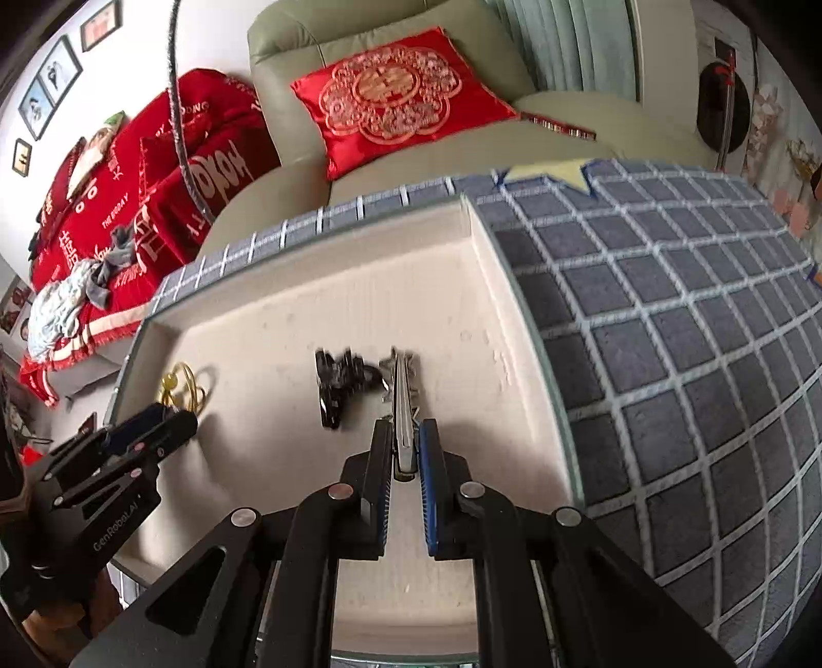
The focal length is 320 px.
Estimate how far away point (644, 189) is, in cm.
17.7
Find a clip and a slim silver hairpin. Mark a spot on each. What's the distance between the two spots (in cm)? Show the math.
Clip: at (337, 383), depth ≈ 14.0 cm
Slim silver hairpin: at (404, 406), depth ≈ 13.5 cm
Difference in the image plane ≈ 3.1 cm
Depth difference = 14.0 − 13.5 = 0.5 cm
Total distance = √(difference in the image plane² + depth difference²) = √(3.1² + 0.5²) = 3.1 cm
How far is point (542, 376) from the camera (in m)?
0.102
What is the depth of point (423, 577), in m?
0.102
